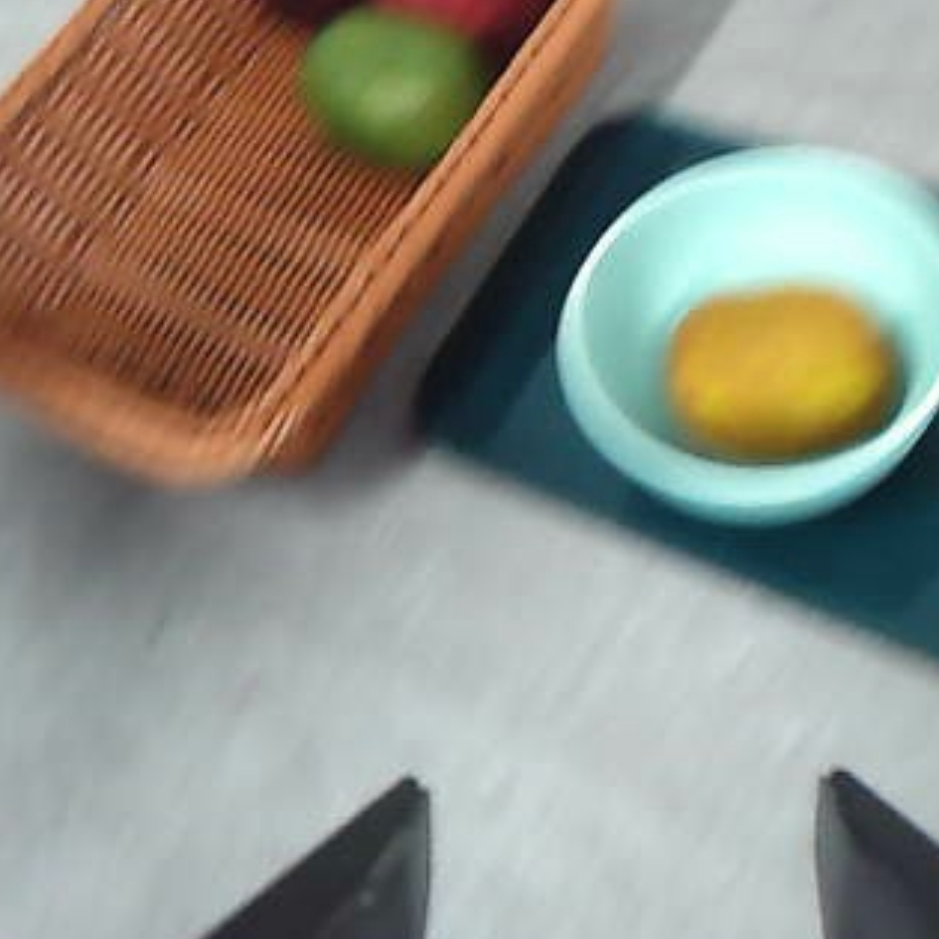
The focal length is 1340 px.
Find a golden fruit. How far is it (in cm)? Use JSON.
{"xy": [779, 371], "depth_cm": 39.9}
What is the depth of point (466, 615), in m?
0.435
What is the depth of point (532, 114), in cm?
49.1
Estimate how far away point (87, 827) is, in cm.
42.4
